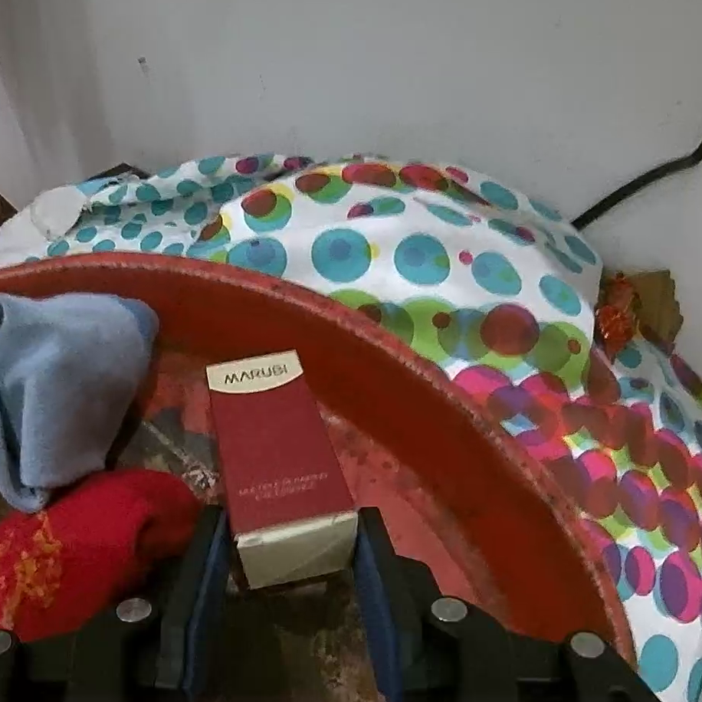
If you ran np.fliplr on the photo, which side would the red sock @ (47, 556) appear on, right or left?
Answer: right
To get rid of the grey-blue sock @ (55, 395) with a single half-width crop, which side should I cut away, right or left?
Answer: left
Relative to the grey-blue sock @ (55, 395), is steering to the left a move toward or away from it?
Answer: toward
